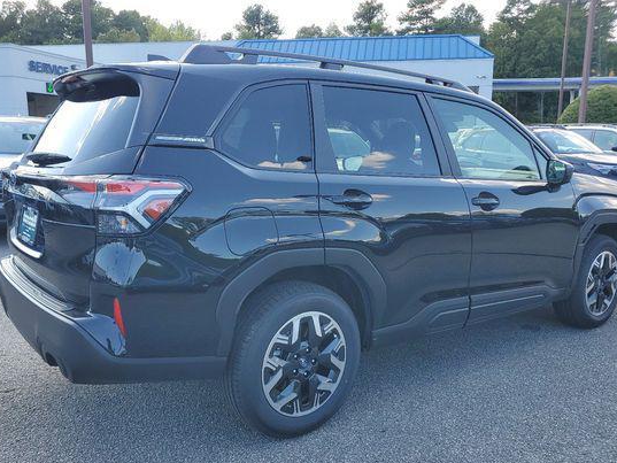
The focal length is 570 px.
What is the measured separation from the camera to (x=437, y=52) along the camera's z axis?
102 feet

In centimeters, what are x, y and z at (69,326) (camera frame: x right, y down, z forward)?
(-103, 41, 248)

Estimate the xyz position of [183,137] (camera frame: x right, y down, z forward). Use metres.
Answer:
(-0.56, -0.42, 2.58)

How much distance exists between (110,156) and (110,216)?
1.02 feet

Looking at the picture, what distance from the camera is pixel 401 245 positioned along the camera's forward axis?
3164 mm

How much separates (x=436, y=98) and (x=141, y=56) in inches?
1467

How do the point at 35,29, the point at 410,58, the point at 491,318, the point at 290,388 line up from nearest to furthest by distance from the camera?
the point at 290,388, the point at 491,318, the point at 410,58, the point at 35,29

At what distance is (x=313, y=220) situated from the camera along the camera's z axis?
283cm

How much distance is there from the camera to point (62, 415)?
3.21 m

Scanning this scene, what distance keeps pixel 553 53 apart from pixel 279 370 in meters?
67.9

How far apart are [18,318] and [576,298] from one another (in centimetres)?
387

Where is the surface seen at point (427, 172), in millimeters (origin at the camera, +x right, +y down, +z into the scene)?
(714, -350, 3423)

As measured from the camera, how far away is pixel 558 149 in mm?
11693

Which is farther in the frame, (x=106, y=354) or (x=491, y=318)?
(x=491, y=318)

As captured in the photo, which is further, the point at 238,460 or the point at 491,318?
the point at 491,318

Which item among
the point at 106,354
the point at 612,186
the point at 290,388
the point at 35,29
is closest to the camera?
the point at 106,354

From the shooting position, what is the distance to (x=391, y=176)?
3.22 metres

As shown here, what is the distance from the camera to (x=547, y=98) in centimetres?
5870

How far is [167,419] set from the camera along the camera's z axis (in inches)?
124

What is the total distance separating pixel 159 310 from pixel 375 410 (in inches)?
57.1

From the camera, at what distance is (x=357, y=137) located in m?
3.21

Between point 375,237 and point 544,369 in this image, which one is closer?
point 375,237

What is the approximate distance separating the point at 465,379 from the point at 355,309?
1.02 metres
